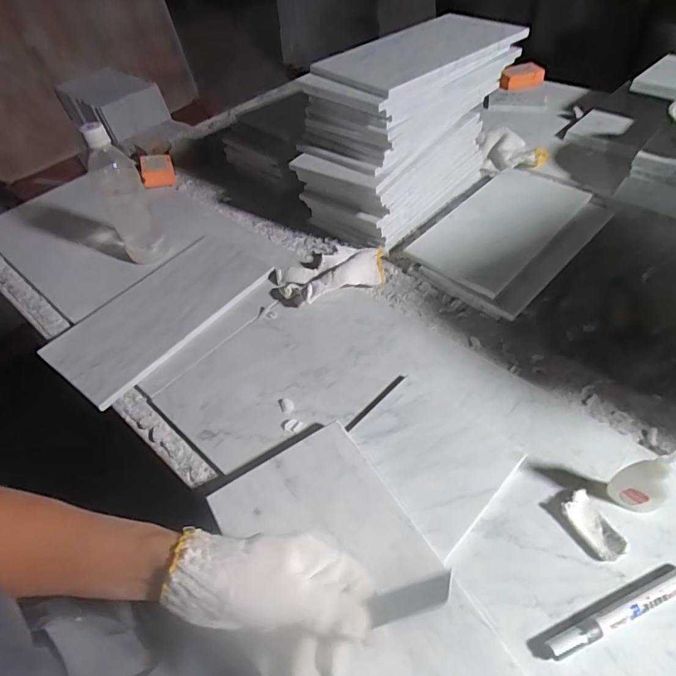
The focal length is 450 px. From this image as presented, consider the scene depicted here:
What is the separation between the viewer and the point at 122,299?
0.688 metres

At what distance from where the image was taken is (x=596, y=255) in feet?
2.153

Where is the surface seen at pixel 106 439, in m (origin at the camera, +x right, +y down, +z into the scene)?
(-0.840, 0.367, 1.640)

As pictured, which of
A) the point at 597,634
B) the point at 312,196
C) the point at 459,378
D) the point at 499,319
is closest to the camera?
the point at 597,634

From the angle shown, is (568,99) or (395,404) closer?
(395,404)

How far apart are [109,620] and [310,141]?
642 mm

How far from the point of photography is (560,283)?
2.055 feet

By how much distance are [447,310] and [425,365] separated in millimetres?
112

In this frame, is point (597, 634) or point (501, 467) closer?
point (597, 634)

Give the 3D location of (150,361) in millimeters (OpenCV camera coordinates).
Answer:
(-243, 30, 583)

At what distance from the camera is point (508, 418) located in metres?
0.495

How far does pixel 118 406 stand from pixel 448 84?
2.056ft

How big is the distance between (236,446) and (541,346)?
391mm

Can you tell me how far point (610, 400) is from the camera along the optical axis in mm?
515

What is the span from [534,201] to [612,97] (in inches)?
18.02

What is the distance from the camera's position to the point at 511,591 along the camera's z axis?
15.05 inches

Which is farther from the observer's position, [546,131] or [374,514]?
[546,131]

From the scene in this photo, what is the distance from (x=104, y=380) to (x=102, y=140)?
32.7 cm

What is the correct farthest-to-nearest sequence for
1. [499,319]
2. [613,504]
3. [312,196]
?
[312,196]
[499,319]
[613,504]

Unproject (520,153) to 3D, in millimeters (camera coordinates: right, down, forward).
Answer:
(337, -340, 834)

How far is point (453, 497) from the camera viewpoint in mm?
436

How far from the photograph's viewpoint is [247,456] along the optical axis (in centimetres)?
48.7

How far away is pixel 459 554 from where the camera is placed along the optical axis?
0.403 m
